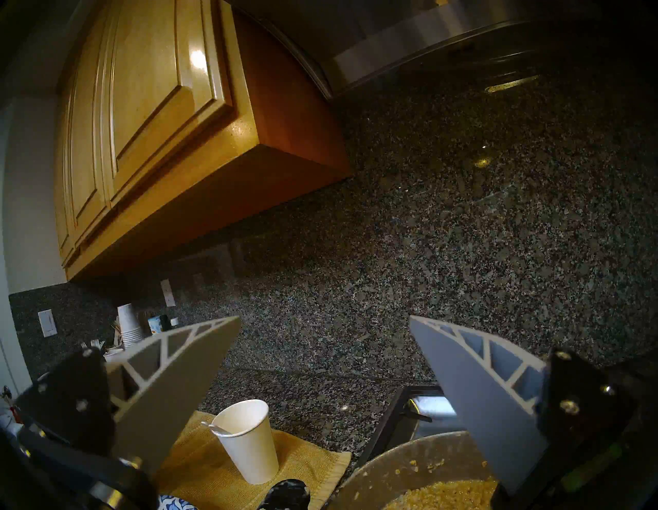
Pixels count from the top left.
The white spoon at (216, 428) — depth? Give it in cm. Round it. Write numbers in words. thirty-three centimetres
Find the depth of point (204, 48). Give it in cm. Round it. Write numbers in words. twenty-eight centimetres
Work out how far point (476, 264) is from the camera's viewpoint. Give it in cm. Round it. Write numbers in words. forty-three centimetres
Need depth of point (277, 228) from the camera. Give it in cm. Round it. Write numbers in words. sixty-four centimetres
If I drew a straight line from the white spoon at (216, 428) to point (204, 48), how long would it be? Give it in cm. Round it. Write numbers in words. fifty-two centimetres
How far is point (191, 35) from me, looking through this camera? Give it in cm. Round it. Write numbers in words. twenty-nine centimetres
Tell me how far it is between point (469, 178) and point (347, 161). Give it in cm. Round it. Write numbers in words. twenty-three centimetres
